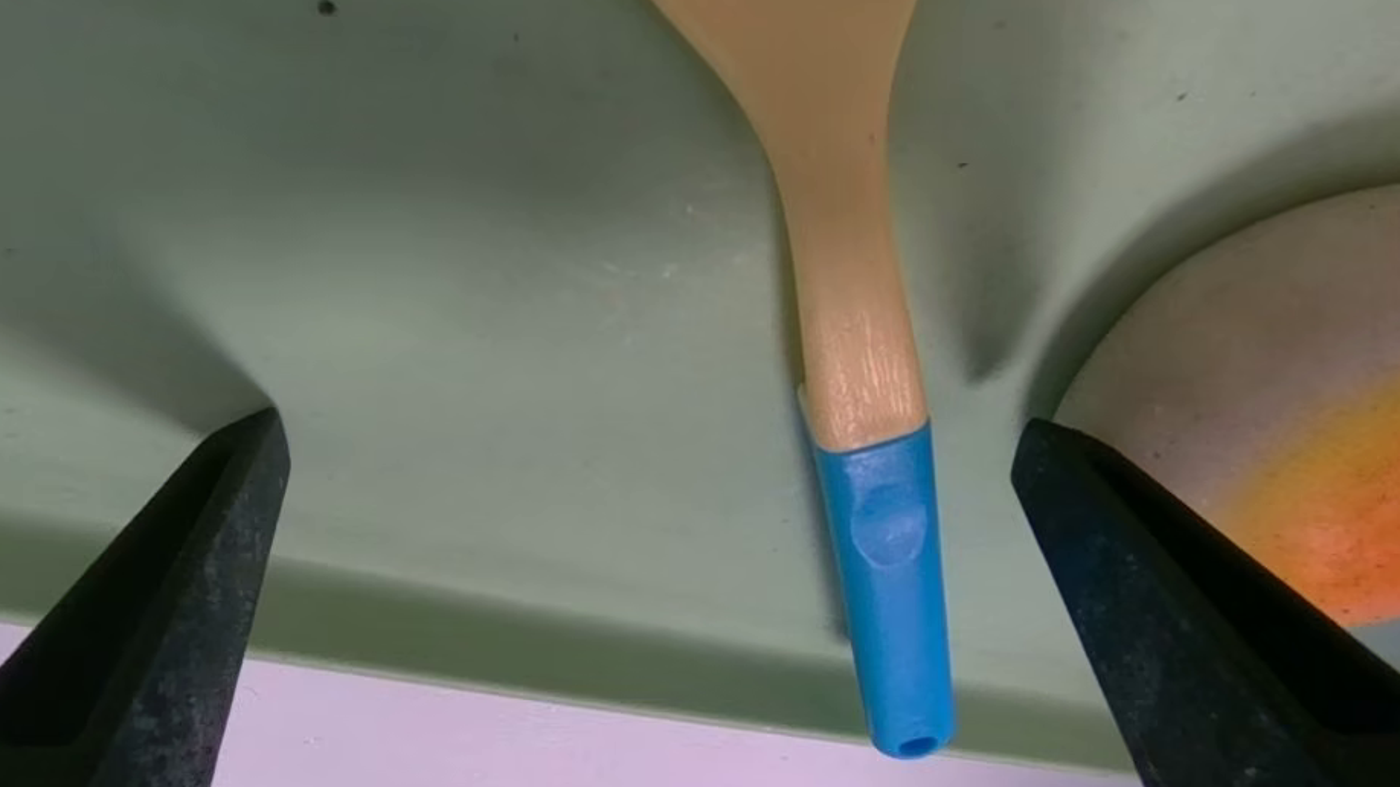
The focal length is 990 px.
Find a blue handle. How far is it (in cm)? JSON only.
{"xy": [880, 485], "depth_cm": 11.9}
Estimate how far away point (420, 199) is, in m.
0.10
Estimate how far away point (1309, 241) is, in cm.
11.0
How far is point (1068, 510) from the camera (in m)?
0.11
